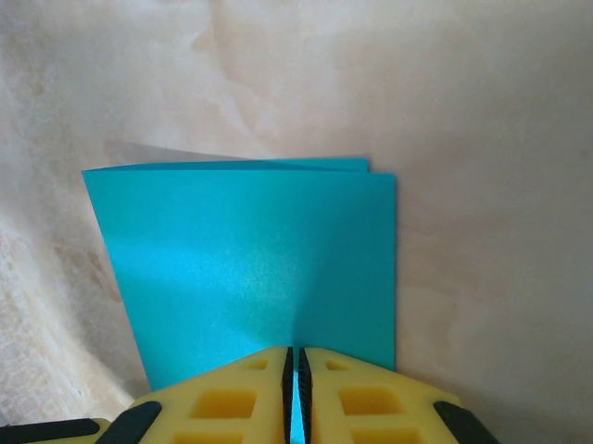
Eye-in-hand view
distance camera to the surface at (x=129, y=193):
109 millimetres
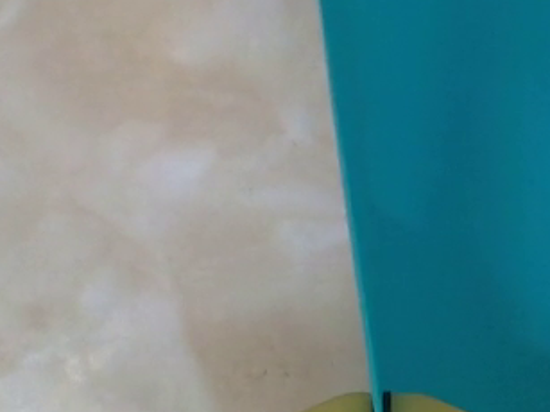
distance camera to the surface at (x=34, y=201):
139 millimetres
